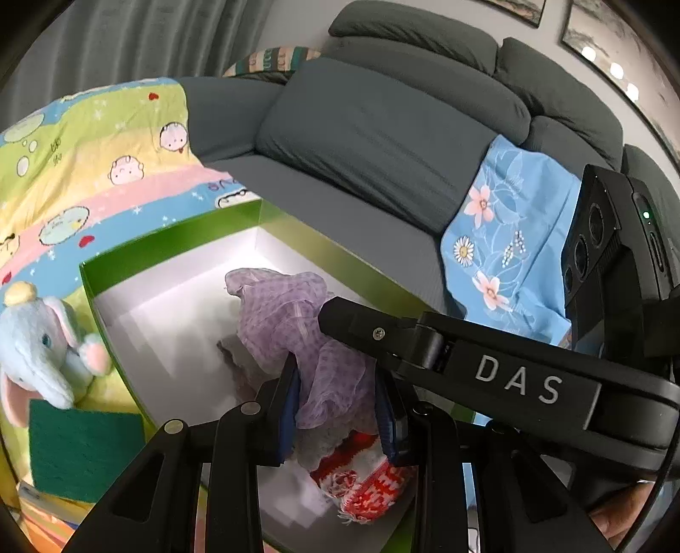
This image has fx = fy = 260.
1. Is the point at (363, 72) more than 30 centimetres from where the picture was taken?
Yes
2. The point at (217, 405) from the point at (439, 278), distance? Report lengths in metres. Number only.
0.381
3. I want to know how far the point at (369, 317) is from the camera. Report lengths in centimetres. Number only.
9.6
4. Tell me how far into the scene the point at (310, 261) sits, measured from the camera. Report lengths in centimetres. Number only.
26.3
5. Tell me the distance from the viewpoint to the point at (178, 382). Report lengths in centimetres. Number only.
16.4
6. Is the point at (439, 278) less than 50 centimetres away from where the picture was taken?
Yes
